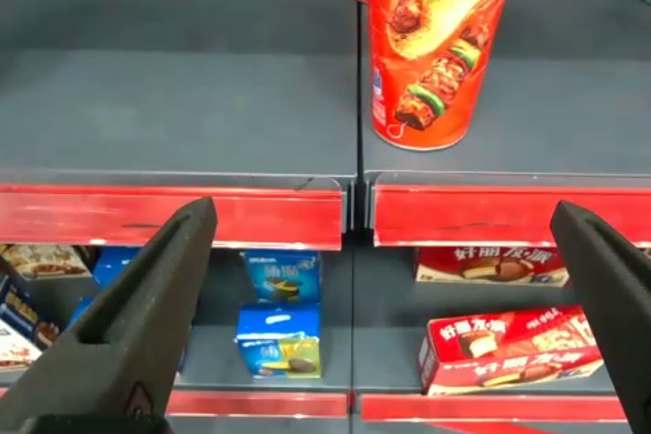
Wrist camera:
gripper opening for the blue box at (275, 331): 94 mm.
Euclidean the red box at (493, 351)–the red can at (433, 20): 389 mm.
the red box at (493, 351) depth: 499 mm.
